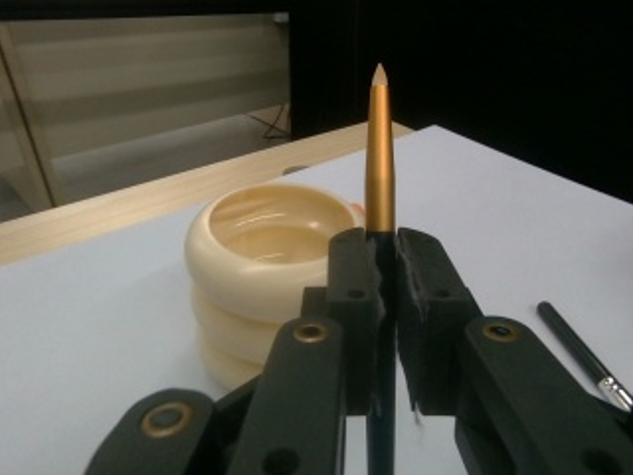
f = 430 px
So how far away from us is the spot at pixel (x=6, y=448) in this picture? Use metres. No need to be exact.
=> Approximately 0.22 metres.
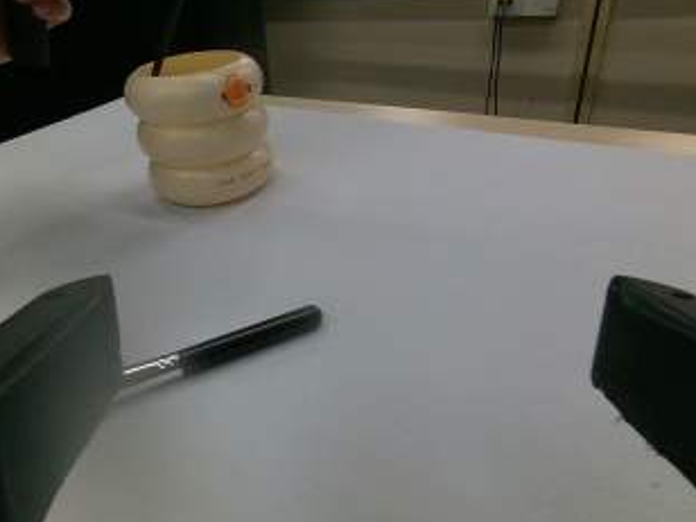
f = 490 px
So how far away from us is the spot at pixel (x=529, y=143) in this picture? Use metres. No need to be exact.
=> Approximately 0.43 metres.
